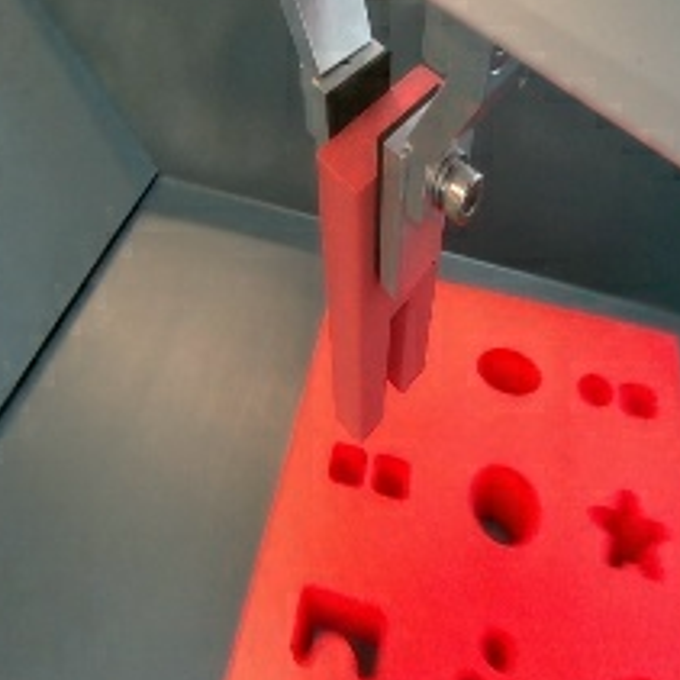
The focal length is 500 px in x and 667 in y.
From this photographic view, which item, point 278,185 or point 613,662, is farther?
point 278,185

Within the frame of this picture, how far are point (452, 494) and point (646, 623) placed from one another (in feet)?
0.336

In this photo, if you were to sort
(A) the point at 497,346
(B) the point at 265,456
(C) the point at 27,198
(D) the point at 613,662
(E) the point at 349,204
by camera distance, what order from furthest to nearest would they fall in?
(C) the point at 27,198
(B) the point at 265,456
(A) the point at 497,346
(D) the point at 613,662
(E) the point at 349,204

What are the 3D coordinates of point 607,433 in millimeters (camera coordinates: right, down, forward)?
(157, 41, 289)

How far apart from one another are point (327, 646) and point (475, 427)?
0.123m

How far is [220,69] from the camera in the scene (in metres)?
0.415

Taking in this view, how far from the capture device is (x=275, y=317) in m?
0.399

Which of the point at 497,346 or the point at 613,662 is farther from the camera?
the point at 497,346

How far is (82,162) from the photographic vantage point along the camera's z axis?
0.436 m

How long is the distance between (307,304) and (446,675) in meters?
0.234

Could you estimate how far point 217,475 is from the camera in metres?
0.337

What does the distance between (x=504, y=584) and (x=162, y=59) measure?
40.1cm

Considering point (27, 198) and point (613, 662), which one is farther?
point (27, 198)

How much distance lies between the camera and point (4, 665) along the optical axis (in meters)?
0.285

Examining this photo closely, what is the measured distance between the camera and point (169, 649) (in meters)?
0.287

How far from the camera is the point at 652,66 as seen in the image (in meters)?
0.062

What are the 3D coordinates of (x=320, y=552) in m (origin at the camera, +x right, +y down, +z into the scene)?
(-0.010, 0.082, 0.260)

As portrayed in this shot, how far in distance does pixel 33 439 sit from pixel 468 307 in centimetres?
30.6

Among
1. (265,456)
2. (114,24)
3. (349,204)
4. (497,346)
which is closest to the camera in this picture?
(349,204)

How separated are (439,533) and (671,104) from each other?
22.4 centimetres

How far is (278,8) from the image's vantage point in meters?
0.376

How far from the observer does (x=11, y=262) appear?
1.262 ft

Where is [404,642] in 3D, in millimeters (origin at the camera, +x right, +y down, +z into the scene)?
(31, 108, 238)
